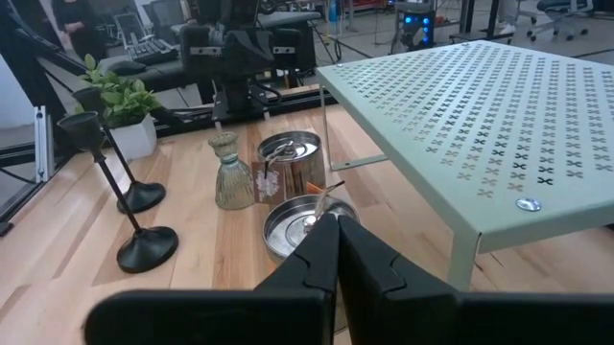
Looking through the camera, point <198, 261> is about three hundred forty-five millimetres away.
As the crow flies, point <7, 202> to point <453, 25> is four thousand five hundred fifty-four millimetres.
The distance from point <198, 261> to point <77, 116> is one hundred eighty-seven millimetres.
In this photo, of point <453, 25> and point <77, 116>, the one closer to the camera is point <77, 116>.
The z-distance from the camera to point <7, 202> is five hundred millimetres.
